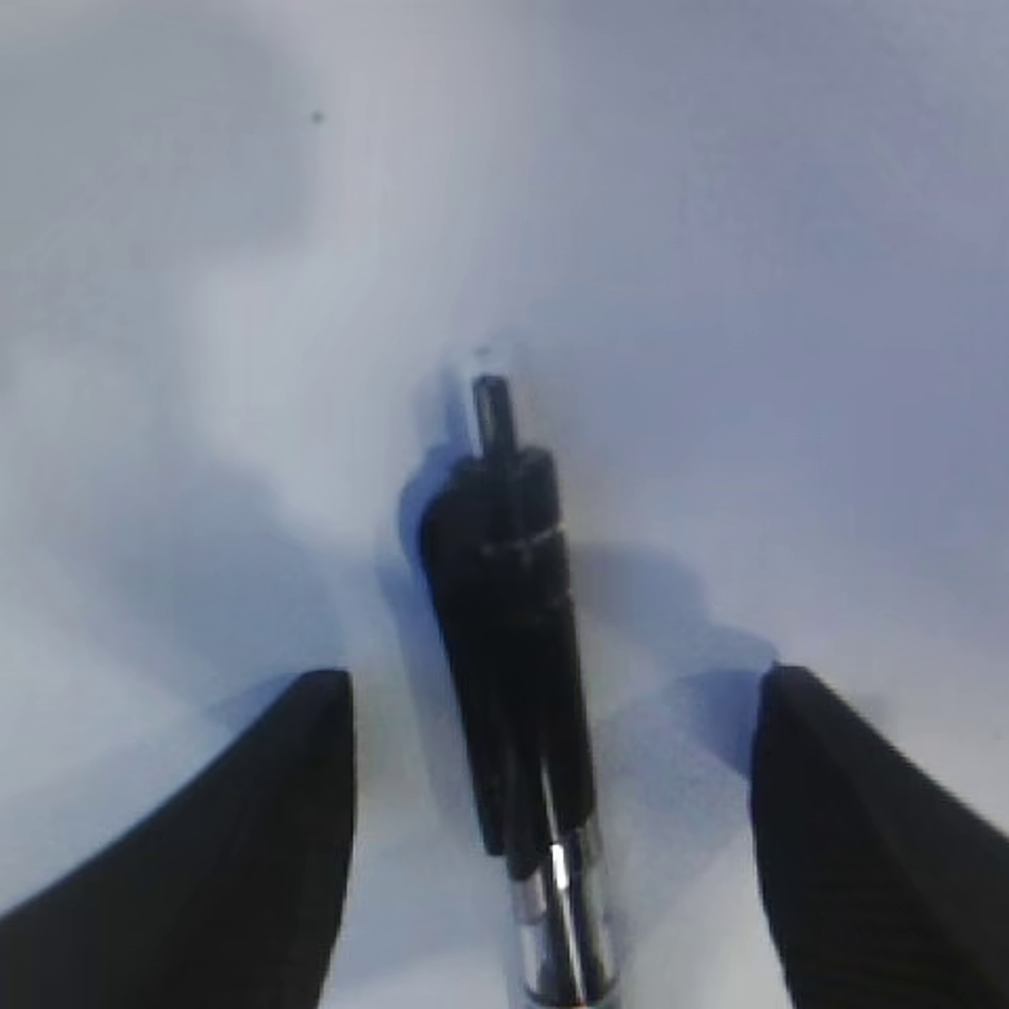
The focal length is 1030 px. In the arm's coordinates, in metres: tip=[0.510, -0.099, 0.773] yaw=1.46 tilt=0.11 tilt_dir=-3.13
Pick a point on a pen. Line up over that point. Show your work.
Pen: pixel (518, 673)
Where the gripper would land: (556, 741)
Gap right in the image ≈ -0.004 m
Gap up in the image ≈ 0.012 m
Image right, in the arm's axes = (cos(yaw), sin(yaw)) = (cos(1.46), sin(1.46)) = (0.111, 0.994)
Image up, in the arm's axes = (-sin(yaw), cos(yaw)) = (-0.994, 0.111)
Move = gap right × image right + gap up × image up = -0.004 × (0.111, 0.994) + 0.012 × (-0.994, 0.111) = (-0.012, -0.003) m
Target = tip + move = (0.510, -0.099) + (-0.012, -0.003) = (0.498, -0.102) m
Distance to move = √((-0.012)² + (-0.003)²) = 0.012 m
Lined up to begin with (within 0.02 m)? 0.012 < 0.02, so yes
